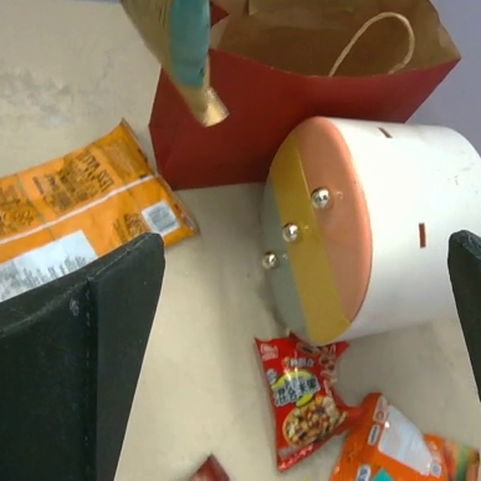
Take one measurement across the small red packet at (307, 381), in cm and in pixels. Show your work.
Physical size ~ 11.3 cm
Opposite edges: (301, 340), (319, 447)
Apparent size = sqrt((319 - 301)**2 + (447 - 340)**2) = 109 px
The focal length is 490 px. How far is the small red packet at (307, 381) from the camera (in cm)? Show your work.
Distance from the camera = focal length * physical size / apparent size = 490 * 11.3 / 109 = 50.8 cm
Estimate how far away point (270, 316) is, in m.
0.608
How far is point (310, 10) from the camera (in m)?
0.586
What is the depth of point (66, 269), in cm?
52.3
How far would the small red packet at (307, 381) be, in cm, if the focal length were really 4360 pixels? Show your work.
Distance from the camera = focal length * physical size / apparent size = 4360 * 11.3 / 109 = 452.0 cm
